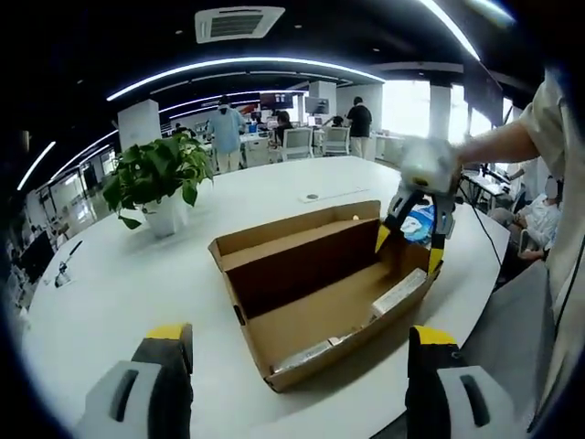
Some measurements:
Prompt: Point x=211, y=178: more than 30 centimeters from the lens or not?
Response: Yep.

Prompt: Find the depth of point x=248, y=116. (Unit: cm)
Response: 519.7 centimeters.

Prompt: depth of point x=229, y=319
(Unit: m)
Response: 0.276 meters.

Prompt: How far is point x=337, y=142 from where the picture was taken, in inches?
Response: 119.1 inches.

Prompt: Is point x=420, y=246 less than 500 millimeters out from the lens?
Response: Yep.

